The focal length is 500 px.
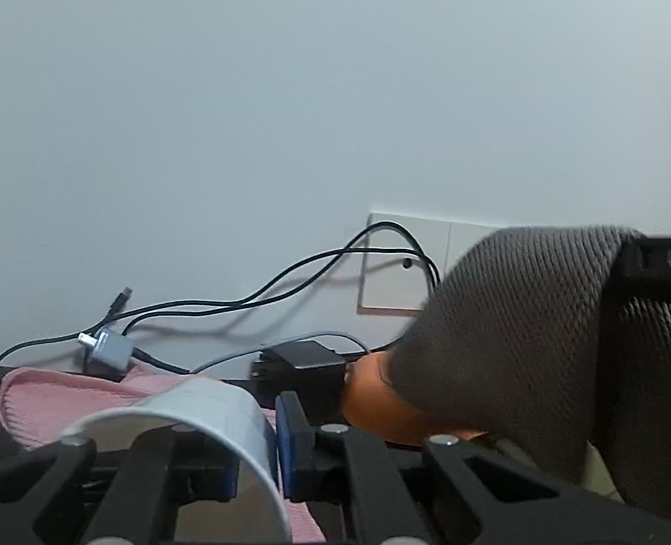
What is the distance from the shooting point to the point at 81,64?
35.7 cm

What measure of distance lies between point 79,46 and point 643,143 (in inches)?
25.93

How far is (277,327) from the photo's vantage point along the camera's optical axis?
1.486 ft

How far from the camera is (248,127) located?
1.357ft

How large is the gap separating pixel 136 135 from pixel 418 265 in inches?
11.17

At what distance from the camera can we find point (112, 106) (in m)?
0.373

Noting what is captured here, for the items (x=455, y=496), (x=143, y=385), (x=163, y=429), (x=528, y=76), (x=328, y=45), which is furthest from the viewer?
(x=528, y=76)

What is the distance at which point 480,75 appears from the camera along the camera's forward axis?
47.3 cm

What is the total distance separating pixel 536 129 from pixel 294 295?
0.318 meters

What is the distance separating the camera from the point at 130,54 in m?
0.369

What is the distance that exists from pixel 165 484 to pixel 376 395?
303 mm

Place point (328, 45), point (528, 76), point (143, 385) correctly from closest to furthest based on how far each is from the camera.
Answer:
point (143, 385) < point (328, 45) < point (528, 76)

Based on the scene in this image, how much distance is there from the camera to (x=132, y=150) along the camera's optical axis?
386mm

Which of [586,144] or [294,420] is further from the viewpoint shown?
[586,144]

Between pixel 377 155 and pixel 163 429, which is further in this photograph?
pixel 377 155

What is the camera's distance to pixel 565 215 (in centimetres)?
53.6

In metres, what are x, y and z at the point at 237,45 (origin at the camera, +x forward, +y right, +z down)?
(0.396, -0.079, -0.196)

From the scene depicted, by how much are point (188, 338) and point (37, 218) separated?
17.1cm

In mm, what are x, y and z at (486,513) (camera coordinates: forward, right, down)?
(68, 24, 36)

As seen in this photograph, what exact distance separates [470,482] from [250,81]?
394 millimetres

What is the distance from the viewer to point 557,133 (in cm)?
51.5

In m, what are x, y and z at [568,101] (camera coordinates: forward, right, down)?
(0.513, 0.274, -0.194)
